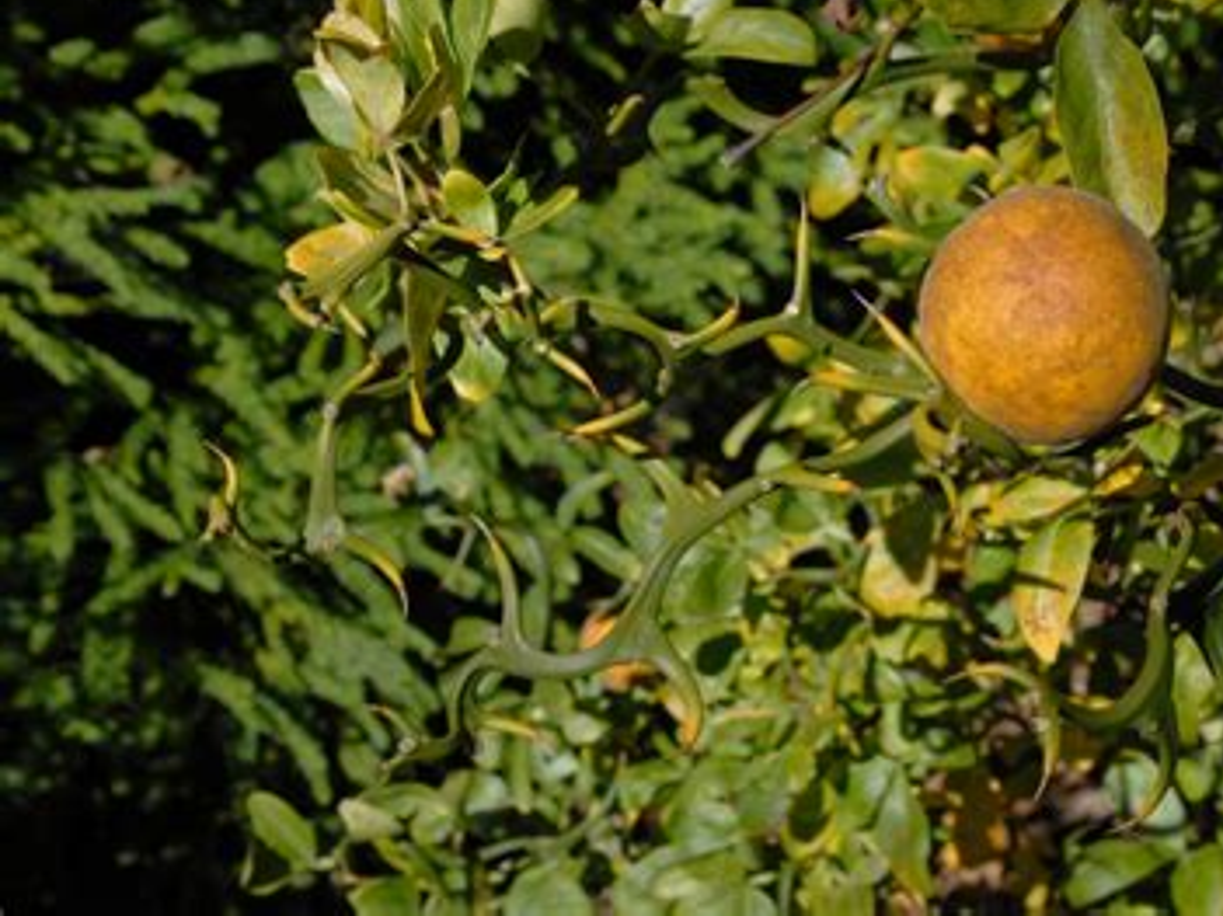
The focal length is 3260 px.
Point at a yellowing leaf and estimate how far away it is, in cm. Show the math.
Location: (1050, 583)
Edge pixels: (1033, 653), (1067, 520)
Size in the image = sqrt((1067 - 1033)^2 + (653 - 520)^2) = 137 px
Physical size ≈ 2.6 cm
Depth = focal length * physical size / size in the image = 3260 * 2.6 / 137 = 61.9 cm
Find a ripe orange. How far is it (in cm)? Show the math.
Location: (1047, 315)
Edge pixels: (1033, 189), (1057, 444)
Size in the image = sqrt((1057 - 1033)^2 + (444 - 189)^2) = 256 px
Physical size ≈ 4.0 cm
Depth = focal length * physical size / size in the image = 3260 * 4.0 / 256 = 50.9 cm
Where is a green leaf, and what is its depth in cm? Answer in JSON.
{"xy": [1113, 116], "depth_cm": 52.6}
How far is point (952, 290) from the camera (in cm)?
51.6
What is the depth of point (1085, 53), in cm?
52.7
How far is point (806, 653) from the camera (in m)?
0.778
